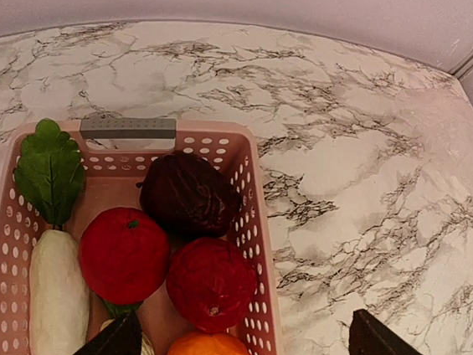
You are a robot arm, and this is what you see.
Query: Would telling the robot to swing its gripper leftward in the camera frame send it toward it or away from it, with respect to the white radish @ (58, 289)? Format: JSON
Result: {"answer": "toward it"}
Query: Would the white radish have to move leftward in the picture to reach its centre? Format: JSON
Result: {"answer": "no"}
